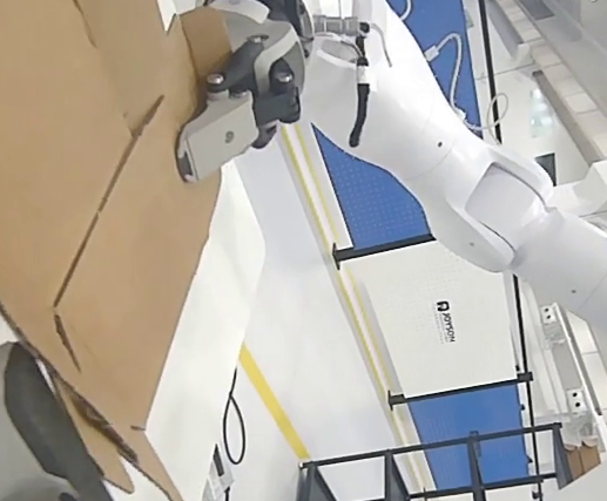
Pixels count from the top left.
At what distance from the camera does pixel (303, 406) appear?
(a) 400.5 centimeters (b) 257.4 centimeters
b

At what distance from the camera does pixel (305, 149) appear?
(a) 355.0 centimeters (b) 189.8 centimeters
a

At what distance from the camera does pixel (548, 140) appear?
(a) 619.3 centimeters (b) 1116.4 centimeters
a

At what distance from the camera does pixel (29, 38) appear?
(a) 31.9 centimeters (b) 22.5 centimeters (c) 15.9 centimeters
c

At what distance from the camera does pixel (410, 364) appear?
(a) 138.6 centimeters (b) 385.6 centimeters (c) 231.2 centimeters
b

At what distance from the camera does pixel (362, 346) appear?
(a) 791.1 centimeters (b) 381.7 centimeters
b

